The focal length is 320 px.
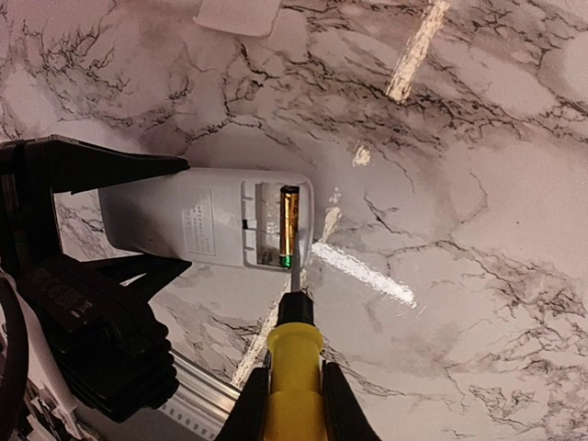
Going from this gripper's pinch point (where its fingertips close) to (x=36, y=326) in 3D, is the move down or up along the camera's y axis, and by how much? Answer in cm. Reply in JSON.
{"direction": "up", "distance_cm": 2.7}

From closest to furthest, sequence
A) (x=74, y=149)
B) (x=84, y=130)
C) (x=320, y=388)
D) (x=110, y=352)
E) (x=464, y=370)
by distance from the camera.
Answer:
1. (x=110, y=352)
2. (x=320, y=388)
3. (x=74, y=149)
4. (x=464, y=370)
5. (x=84, y=130)

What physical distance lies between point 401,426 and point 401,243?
171 mm

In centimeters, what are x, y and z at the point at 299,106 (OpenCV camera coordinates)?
(0.7, -6.0, 16.4)

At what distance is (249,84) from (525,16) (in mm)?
161

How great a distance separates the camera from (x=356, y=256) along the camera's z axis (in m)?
0.182

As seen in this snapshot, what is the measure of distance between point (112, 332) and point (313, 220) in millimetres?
119

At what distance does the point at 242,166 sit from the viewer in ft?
0.607

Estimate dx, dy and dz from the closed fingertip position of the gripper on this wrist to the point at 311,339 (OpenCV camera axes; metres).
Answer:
(0.006, -0.012, 0.003)

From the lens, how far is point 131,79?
0.618 feet

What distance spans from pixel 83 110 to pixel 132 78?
0.204ft

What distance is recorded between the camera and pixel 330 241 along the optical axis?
0.183 metres

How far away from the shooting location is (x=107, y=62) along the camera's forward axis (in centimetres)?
19.0

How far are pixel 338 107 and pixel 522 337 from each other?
193 millimetres

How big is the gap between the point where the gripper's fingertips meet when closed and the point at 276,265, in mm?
82

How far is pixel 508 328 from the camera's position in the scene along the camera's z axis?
0.165 m

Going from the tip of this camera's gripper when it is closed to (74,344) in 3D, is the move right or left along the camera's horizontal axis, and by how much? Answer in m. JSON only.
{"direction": "left", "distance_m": 0.050}

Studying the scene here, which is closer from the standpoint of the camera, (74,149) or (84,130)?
(74,149)

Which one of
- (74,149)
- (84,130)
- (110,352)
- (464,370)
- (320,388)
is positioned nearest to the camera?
(110,352)

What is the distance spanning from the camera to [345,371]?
8.31 inches

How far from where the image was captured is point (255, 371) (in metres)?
0.085

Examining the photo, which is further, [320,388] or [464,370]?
[464,370]

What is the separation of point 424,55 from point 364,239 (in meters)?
0.106

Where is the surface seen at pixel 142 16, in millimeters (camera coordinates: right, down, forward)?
(-99, -138, 171)

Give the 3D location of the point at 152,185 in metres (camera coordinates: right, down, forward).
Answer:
(-0.073, -0.018, 0.161)

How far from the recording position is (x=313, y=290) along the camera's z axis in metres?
0.197
